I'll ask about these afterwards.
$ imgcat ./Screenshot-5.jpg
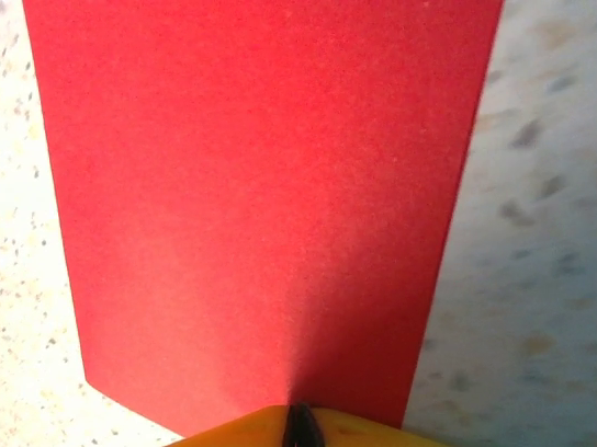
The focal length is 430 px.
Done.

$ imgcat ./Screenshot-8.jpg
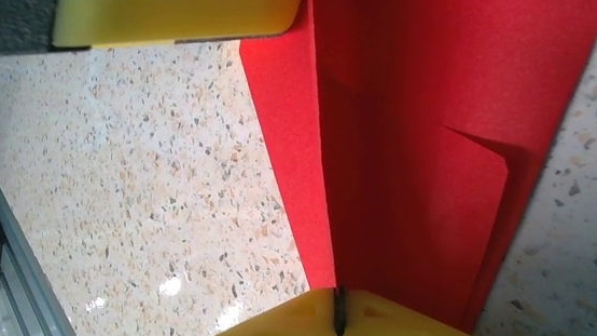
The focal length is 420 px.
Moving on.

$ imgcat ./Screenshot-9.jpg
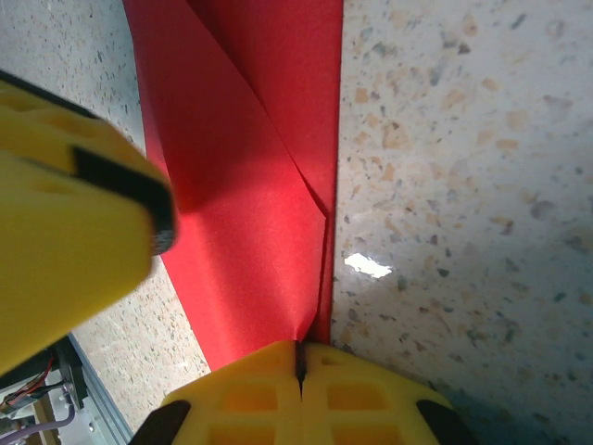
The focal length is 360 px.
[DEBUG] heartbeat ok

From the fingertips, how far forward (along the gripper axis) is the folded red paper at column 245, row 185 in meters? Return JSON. {"result_m": 0.022}
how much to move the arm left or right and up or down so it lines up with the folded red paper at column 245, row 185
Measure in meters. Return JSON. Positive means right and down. {"right_m": -0.015, "down_m": -0.040}
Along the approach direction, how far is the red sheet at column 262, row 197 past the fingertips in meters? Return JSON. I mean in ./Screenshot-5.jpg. {"result_m": 0.007}
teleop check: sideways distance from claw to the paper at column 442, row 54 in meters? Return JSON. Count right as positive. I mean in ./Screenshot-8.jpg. {"right_m": 0.021}
